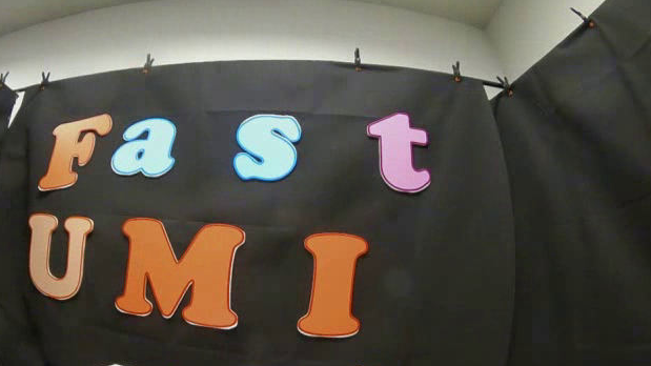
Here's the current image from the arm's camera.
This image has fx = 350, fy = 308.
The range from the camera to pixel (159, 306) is 70.7 centimetres.
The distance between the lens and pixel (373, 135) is 95.3 centimetres.
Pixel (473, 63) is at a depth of 175.5 centimetres.
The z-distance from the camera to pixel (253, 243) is 79.2 centimetres.
